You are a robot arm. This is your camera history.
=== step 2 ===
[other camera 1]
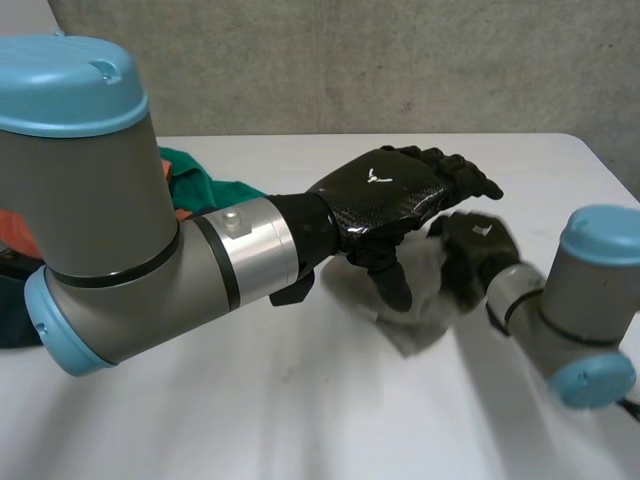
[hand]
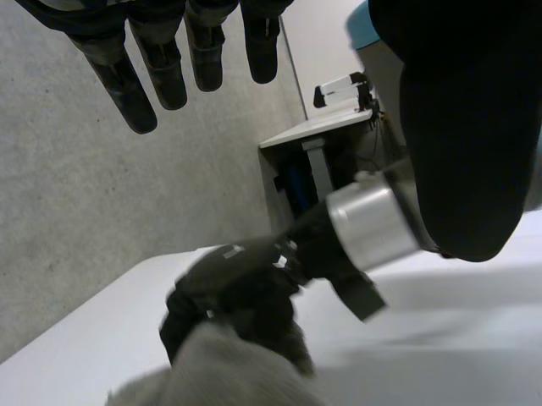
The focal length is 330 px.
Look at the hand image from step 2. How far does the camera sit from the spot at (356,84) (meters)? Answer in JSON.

{"answer_m": 1.83}

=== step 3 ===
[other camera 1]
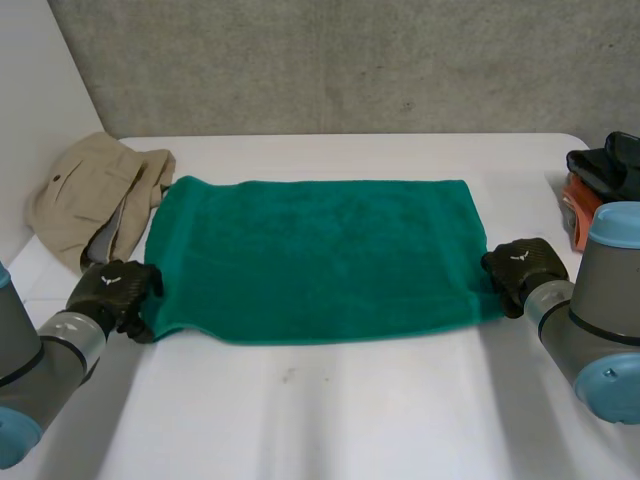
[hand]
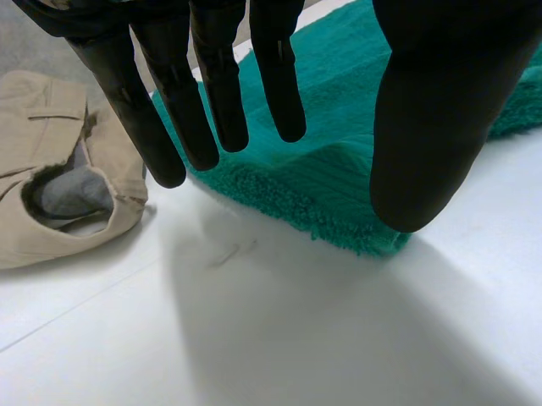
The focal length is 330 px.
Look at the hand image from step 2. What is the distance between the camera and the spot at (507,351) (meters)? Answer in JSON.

{"answer_m": 0.31}

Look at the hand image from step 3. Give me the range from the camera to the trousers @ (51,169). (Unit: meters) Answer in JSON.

{"answer_m": 0.26}

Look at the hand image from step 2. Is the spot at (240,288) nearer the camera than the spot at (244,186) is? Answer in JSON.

{"answer": true}

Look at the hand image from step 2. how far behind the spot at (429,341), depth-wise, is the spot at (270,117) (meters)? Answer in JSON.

{"answer_m": 1.65}

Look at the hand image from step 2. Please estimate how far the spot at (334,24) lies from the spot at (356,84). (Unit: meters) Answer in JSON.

{"answer_m": 0.82}

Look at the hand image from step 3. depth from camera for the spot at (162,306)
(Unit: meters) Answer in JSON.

{"answer_m": 0.15}

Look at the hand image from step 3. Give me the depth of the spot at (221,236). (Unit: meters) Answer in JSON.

{"answer_m": 0.18}

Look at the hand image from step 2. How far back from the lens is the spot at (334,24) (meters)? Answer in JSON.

{"answer_m": 2.36}

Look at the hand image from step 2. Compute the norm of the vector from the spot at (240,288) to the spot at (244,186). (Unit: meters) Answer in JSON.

{"answer_m": 1.32}

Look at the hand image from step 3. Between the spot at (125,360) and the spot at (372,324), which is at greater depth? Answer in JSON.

{"answer": "spot at (125,360)"}

